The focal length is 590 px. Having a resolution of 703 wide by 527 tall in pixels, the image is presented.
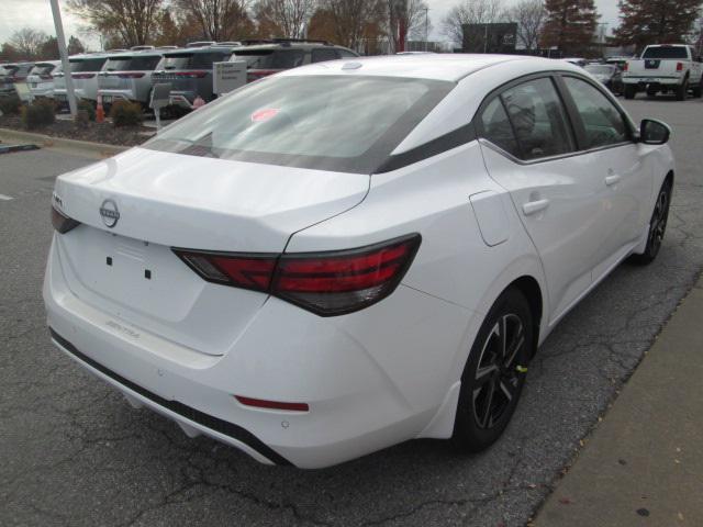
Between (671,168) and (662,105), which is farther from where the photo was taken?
(662,105)

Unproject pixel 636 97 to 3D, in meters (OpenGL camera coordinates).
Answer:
(13.07, 7.63, -27.20)

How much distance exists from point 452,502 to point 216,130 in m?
1.87

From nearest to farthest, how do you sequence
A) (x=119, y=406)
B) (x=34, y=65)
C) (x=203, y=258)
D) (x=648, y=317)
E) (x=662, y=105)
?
(x=203, y=258) → (x=119, y=406) → (x=648, y=317) → (x=662, y=105) → (x=34, y=65)

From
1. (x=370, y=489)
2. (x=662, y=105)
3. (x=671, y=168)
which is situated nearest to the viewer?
(x=370, y=489)

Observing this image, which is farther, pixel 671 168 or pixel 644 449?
pixel 671 168

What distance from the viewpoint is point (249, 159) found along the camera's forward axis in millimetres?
2268

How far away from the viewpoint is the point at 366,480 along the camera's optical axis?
240cm

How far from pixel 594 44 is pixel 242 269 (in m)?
75.8

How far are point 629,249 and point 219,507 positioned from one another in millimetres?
3254

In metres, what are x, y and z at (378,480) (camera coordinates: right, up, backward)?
(0.11, -0.88, -2.40)

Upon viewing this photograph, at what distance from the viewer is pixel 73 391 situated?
10.1ft

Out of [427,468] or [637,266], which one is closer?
[427,468]

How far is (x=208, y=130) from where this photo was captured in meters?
2.74

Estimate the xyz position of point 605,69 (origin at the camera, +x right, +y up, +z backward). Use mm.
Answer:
(11932, 9097, -27828)

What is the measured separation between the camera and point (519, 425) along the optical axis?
276cm

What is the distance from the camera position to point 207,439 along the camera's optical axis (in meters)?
2.68

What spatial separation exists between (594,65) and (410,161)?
30.1m

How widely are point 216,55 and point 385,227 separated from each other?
13.8 meters

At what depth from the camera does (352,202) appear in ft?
6.20

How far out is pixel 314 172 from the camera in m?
2.08

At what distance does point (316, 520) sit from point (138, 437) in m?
0.98

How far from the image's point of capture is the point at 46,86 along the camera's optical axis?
18.9m
